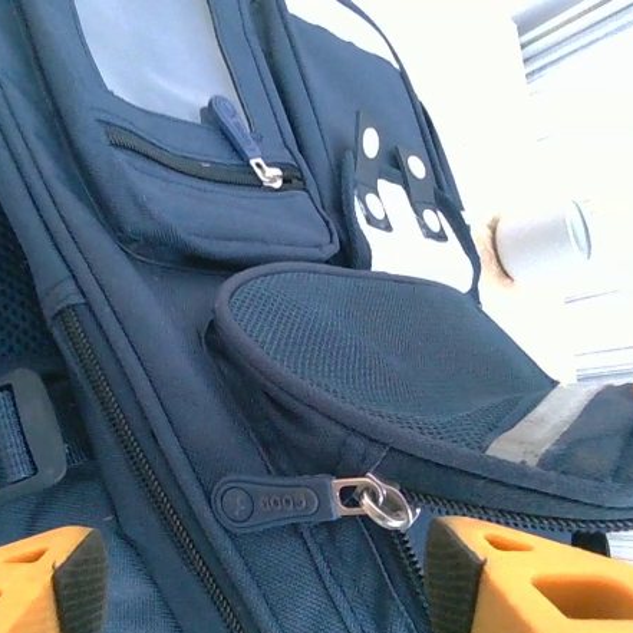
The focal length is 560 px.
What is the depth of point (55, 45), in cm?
17.1
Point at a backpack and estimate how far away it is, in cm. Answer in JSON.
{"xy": [106, 228], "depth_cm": 16.2}
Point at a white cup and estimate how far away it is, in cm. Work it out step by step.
Pixel: (543, 243)
Opposite edges: (497, 249), (590, 239)
Span in the image = sqrt((590 - 497)**2 + (249 - 239)**2) = 94 px
Actual span ~ 9.6 cm
Depth = focal length * actual span / span in the image = 560 * 9.6 / 94 = 57.2 cm
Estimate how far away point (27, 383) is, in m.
0.143
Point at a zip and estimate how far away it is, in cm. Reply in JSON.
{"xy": [81, 345], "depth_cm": 15.2}
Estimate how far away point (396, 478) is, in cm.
13.7
